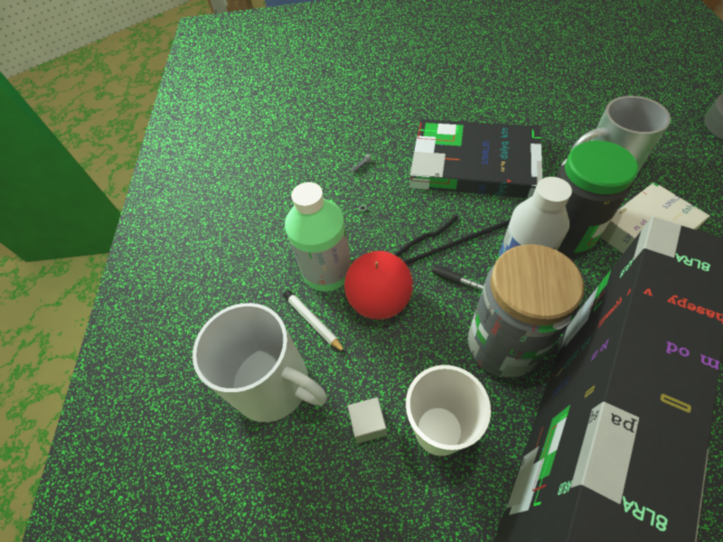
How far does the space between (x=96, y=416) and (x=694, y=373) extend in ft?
1.722

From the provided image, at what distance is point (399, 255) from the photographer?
0.528 m

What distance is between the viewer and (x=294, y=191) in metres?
0.416

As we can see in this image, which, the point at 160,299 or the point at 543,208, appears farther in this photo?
the point at 160,299

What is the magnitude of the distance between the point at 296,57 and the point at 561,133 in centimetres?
48.9

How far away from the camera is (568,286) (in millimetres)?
335

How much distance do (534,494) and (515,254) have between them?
0.181m

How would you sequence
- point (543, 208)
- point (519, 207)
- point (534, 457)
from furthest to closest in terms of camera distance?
point (519, 207) → point (543, 208) → point (534, 457)

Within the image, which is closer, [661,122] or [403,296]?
[403,296]

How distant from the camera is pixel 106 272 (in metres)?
0.553

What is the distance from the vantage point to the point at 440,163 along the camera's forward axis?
0.577m

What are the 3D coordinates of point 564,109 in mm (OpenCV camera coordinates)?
(314, -250, 654)

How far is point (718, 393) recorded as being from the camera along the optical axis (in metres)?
0.414

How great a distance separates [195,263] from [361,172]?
26.2cm

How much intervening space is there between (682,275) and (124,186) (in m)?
2.177

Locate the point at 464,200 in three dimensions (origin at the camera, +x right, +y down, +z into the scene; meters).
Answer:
(0.140, -0.095, 0.571)

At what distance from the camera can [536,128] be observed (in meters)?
0.600

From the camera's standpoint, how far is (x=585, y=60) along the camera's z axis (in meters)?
0.716

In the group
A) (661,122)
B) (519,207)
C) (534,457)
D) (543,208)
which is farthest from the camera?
(661,122)

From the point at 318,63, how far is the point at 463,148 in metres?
0.355

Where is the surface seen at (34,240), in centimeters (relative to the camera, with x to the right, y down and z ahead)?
(-127.6, -11.8, 165.1)

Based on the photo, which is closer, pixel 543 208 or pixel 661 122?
pixel 543 208

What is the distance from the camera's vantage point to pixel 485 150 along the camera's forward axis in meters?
0.584
